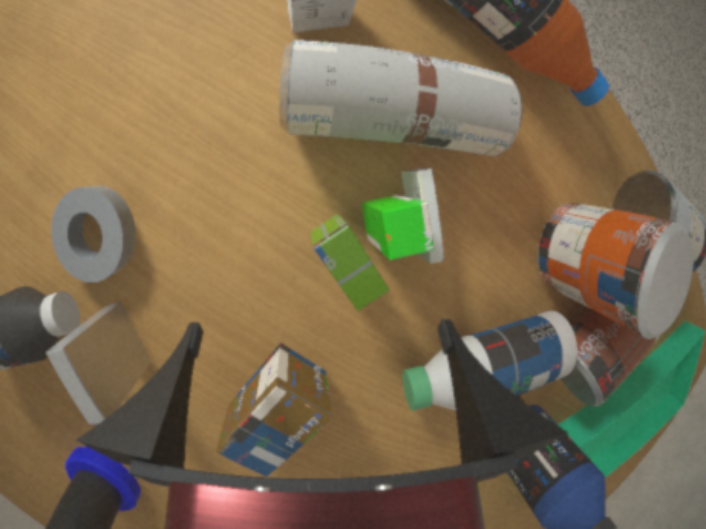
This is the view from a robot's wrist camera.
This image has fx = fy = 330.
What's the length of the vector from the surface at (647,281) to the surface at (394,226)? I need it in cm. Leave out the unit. 15
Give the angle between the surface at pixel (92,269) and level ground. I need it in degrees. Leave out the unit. 0
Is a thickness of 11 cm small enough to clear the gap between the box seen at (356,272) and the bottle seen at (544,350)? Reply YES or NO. NO.
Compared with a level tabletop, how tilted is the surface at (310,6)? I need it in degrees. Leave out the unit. 90
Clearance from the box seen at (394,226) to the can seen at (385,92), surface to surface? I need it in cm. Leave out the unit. 3
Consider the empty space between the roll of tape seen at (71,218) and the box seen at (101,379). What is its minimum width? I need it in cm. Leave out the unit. 2
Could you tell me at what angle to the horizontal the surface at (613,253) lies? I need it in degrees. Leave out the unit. 90
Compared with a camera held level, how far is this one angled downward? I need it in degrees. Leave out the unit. 73
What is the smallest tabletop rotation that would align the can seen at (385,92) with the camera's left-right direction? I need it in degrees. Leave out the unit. 4
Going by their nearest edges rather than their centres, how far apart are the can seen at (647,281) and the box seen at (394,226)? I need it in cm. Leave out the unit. 11
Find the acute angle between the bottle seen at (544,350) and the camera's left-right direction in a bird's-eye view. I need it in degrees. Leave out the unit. 8
